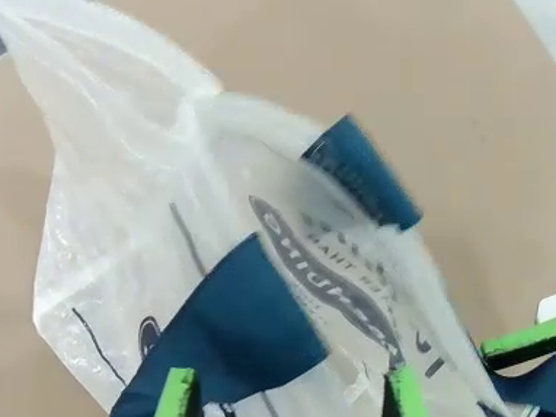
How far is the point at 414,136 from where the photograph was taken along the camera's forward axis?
0.498 metres

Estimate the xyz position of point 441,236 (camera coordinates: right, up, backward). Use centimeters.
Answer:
(15.8, -2.7, -49.3)

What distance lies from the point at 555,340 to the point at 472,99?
389mm

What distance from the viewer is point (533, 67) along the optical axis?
1.894 feet

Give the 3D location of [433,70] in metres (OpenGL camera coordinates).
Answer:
(0.159, 0.144, -0.520)

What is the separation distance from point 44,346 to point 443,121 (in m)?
0.420

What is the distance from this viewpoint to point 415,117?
1.646 feet

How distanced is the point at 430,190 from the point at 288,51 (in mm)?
187

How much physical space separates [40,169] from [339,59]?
28.3 cm

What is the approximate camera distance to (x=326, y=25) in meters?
0.482

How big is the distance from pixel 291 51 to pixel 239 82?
0.061 metres

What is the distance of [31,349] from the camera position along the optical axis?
1.160 feet

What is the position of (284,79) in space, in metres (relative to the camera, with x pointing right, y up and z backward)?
(0.005, 0.114, -0.457)

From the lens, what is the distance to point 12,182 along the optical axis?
36.5cm

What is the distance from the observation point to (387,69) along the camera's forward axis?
499mm

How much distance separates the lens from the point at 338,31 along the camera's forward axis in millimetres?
486

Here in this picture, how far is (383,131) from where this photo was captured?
19.13 inches
